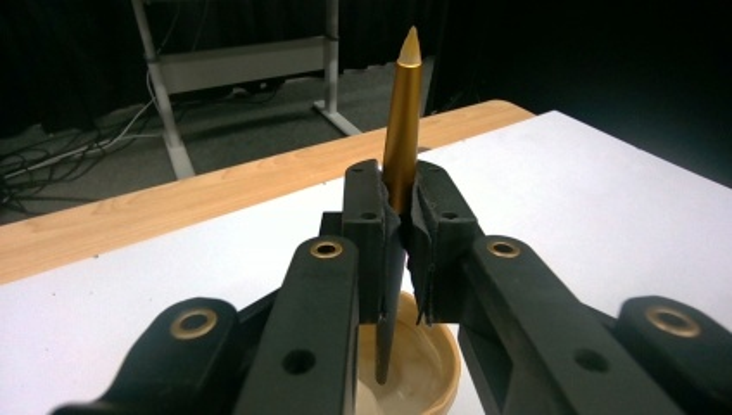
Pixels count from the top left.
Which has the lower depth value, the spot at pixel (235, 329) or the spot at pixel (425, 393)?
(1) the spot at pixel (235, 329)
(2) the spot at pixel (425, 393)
(1) the spot at pixel (235, 329)
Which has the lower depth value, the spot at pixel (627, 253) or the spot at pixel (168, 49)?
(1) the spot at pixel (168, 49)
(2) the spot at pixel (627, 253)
(2) the spot at pixel (627, 253)
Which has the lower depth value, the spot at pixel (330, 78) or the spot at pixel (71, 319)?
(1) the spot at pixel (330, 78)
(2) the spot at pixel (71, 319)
(2) the spot at pixel (71, 319)
